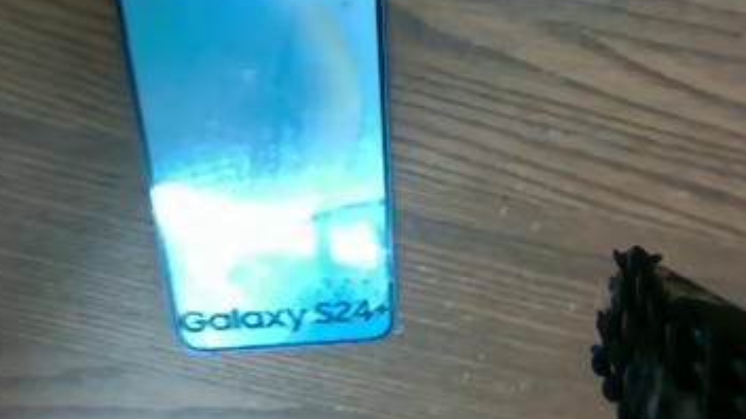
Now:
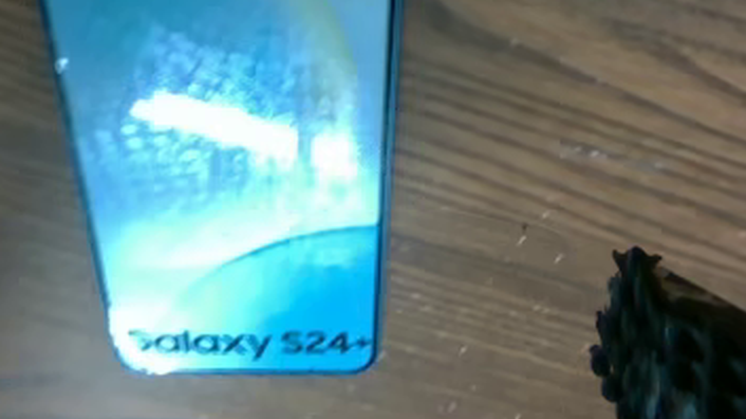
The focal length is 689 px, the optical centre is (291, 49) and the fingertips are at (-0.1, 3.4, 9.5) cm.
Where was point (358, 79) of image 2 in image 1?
[359, 79]
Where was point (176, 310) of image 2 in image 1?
[226, 289]
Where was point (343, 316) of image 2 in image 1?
[364, 287]
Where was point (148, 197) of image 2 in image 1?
[204, 186]
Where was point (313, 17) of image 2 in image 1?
[322, 30]
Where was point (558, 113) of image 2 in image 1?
[516, 99]
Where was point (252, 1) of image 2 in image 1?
[276, 22]
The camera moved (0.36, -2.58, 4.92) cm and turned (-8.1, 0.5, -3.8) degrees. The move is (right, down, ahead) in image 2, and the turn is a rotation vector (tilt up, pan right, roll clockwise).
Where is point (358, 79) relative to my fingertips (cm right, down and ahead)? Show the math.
Match in image 1: (359, 79)
Lens distortion: small
Corrected for the turn = (359, 79) rotated by (8.1, -0.5, 3.8) degrees = (354, -14)
Disparity in y = -14 - 79 = -93 px
Pixels from centre = -14 - 49 = -63 px
Depth = (focal length · move down - pixels from centre · move ahead) / disparity = (689 · (-2.58) - (-63) · 4.92) / (-93) = (-1777.62 - (-309.96)) / (-93) = -1467.66 / (-93) = 15.8 cm
Right of the camera = (x - centre x) · depth / focal length = (358 - 291) · 15.8 / 689 = 1.5 cm
Down from the camera = (y - centre y) · depth / focal length = (79 - 49) · 15.8 / 689 = 0.7 cm
From the fingertips = (right, down, depth) - fingertips = (1.5, 0.7, 15.8) - (-0.1, 3.4, 9.5) = (1.6, -2.7, 6.3) cm
Is that point where the fingertips would close? no
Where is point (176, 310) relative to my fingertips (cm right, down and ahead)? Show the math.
Match in image 1: (226, 289)
Lens distortion: small
Corrected for the turn = (226, 289) rotated by (8.1, -0.5, 3.8) degrees = (210, 180)
Disparity in y = 180 - 310 = -130 px
Pixels from centre = 180 - 49 = 131 px
Depth = (focal length · move down - pixels from centre · move ahead) / disparity = (689 · (-2.58) - 131 · 4.92) / (-130) = (-1777.62 - 644.52) / (-130) = -2422.14 / (-130) = 18.6 cm
Right of the camera = (x - centre x) · depth / focal length = (176 - 291) · 18.6 / 689 = -3.1 cm
Down from the camera = (y - centre y) · depth / focal length = (310 - 49) · 18.6 / 689 = 7.0 cm
From the fingertips = (right, down, depth) - fingertips = (-3.1, 7.0, 18.6) - (-0.1, 3.4, 9.5) = (-3.0, 3.6, 9.1) cm
Is that point where the fingertips would close? no
